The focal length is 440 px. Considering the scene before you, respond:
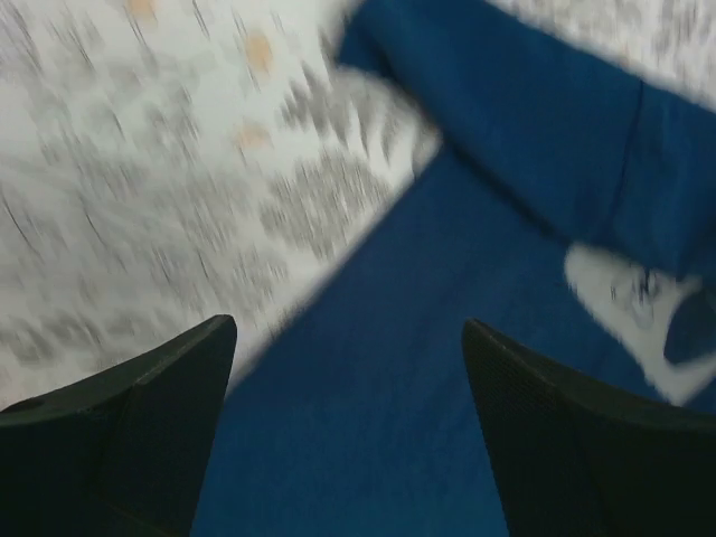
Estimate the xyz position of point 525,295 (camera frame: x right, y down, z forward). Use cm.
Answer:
(11.7, 1.6, 29.2)

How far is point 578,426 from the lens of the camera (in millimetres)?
71

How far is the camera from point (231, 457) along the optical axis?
0.24 meters

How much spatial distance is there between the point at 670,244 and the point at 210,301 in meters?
0.30

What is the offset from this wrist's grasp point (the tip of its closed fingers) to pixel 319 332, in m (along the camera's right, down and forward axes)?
(-0.016, 0.016, 0.102)

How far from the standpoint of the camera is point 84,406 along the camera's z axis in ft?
0.23

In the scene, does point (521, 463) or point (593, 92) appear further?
point (593, 92)

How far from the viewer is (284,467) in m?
0.25

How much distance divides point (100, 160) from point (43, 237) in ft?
0.15

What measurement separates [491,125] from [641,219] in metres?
0.13

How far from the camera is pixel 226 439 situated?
0.786 feet

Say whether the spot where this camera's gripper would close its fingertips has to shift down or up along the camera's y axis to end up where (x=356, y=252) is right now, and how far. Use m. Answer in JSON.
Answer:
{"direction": "up", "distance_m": 0.030}

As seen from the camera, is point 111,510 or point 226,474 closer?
point 111,510

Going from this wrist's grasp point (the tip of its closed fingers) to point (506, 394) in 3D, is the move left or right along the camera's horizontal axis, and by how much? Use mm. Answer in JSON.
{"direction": "right", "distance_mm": 39}

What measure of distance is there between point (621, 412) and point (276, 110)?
210mm

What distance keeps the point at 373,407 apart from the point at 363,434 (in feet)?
0.06

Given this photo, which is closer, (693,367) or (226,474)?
(226,474)

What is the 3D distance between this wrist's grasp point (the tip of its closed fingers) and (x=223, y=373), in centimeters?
4.2

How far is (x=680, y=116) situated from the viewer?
0.937ft

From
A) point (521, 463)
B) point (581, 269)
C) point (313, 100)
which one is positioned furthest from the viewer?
point (581, 269)

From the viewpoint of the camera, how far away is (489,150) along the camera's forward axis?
0.887 feet

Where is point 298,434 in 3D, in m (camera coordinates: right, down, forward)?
(-0.029, 0.093, 0.252)

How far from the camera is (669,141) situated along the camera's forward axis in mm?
285

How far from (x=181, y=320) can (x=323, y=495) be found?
13.4 cm

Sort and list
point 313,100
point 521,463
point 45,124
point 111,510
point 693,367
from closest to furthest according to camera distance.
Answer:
point 111,510 < point 521,463 < point 45,124 < point 313,100 < point 693,367

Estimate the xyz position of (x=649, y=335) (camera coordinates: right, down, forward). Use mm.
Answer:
(229, 48, 331)

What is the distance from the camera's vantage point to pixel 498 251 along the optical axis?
0.28 metres
